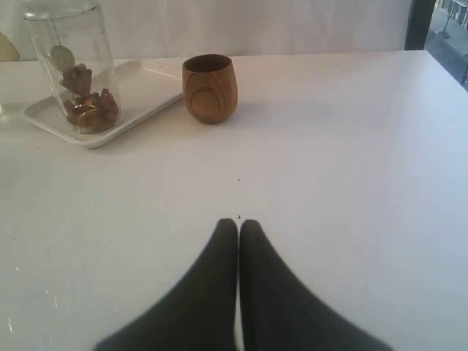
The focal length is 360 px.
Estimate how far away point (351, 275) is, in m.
0.277
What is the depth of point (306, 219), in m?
0.328
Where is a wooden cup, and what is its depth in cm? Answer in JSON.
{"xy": [210, 84], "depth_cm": 44.0}
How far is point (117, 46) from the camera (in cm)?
69.6
